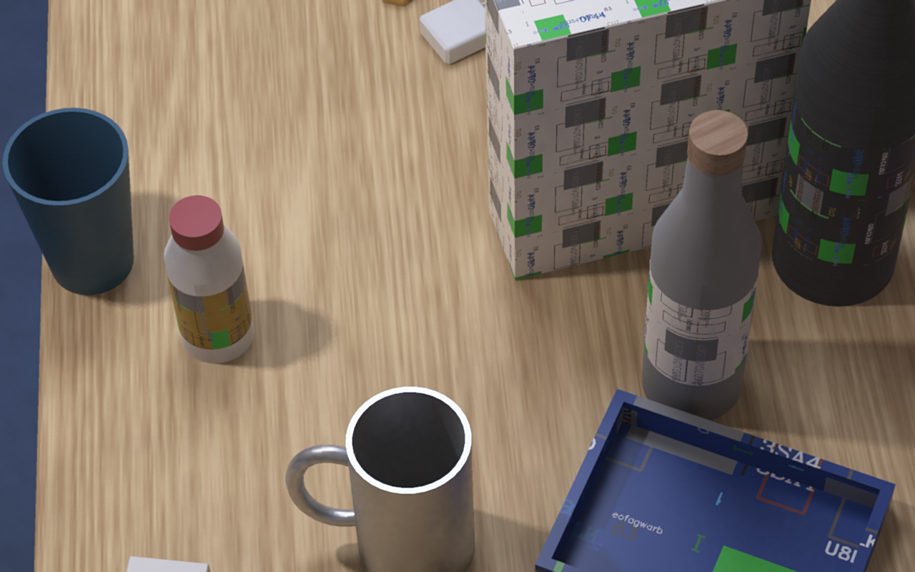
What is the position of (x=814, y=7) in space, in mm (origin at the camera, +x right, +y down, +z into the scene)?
(239, -187, 1551)

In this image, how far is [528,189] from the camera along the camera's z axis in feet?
4.444

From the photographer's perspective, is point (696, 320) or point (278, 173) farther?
point (278, 173)

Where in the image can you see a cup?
(71, 171)

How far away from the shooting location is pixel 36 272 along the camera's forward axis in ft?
7.419

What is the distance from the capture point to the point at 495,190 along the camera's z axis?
55.66 inches

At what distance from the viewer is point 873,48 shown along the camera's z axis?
4.064ft

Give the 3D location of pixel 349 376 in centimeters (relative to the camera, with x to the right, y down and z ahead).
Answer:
(-6.4, 5.4, 138.6)

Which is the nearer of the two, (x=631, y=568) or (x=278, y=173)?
(x=631, y=568)

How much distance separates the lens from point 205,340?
1.374 m

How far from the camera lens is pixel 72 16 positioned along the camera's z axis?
1.562 m

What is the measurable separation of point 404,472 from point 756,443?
0.664 feet

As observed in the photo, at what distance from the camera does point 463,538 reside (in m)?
1.273

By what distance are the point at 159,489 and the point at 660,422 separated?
0.294 meters

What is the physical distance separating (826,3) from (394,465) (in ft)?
1.569

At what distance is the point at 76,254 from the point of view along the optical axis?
1382 mm

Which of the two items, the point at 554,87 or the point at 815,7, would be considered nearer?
the point at 554,87

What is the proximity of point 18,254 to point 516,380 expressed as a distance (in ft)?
3.320
